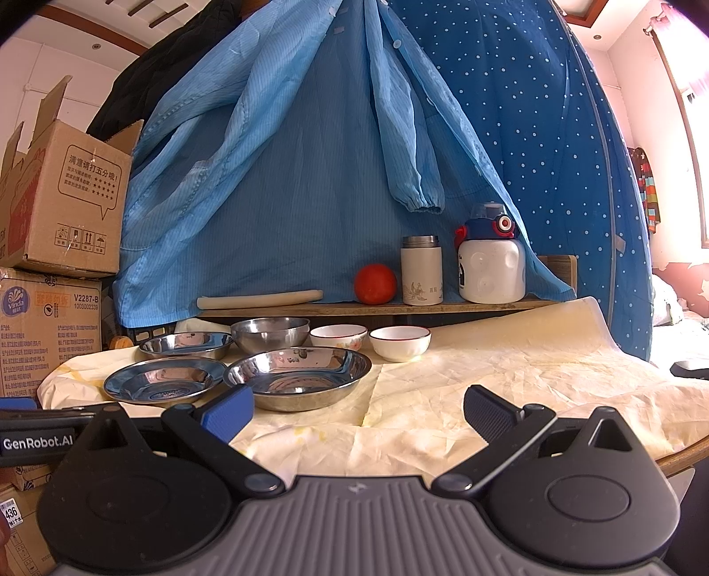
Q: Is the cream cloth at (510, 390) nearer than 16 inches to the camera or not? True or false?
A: True.
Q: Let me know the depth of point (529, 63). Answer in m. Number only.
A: 0.461
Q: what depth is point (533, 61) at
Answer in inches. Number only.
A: 17.9
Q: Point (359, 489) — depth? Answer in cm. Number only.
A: 5.5
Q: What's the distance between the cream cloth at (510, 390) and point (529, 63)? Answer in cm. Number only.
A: 63.1
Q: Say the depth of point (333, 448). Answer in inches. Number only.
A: 8.4
